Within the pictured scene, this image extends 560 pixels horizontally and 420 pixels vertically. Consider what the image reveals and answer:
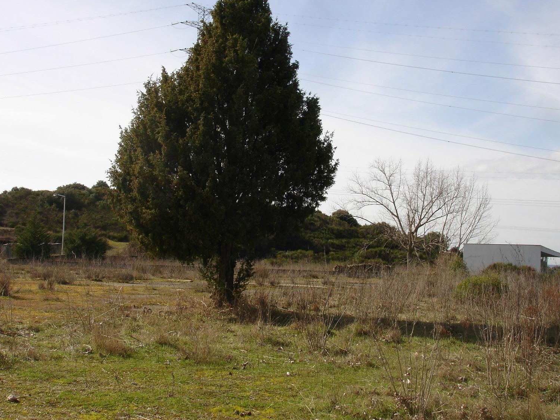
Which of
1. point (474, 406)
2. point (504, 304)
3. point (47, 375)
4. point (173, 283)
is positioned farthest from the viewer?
point (173, 283)

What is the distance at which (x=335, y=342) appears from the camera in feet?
28.3

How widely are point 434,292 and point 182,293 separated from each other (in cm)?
784

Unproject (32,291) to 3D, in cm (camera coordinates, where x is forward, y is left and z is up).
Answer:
(1613, 803, -264)

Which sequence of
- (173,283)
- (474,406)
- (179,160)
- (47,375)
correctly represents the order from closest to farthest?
1. (474,406)
2. (47,375)
3. (179,160)
4. (173,283)

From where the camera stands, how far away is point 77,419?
4.35 m

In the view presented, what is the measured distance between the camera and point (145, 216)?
11.6 m

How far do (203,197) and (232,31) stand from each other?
184 inches

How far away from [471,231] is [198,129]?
34.3m

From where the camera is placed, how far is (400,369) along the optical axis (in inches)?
197

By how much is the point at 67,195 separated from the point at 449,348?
213 feet

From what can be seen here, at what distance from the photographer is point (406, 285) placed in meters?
12.0

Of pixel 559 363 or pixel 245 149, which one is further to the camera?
pixel 245 149

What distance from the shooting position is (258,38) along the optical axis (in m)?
12.9

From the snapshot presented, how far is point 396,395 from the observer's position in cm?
504

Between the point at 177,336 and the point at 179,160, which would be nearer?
the point at 177,336

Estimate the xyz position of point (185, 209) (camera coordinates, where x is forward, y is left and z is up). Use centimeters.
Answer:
(1170, 223, 1)

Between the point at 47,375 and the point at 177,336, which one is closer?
the point at 47,375

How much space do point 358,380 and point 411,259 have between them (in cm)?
2922

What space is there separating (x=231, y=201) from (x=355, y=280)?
683cm

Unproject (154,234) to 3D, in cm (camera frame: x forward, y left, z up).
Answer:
(1195, 301, -59)

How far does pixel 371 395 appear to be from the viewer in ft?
17.8

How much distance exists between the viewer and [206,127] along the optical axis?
11.8 m
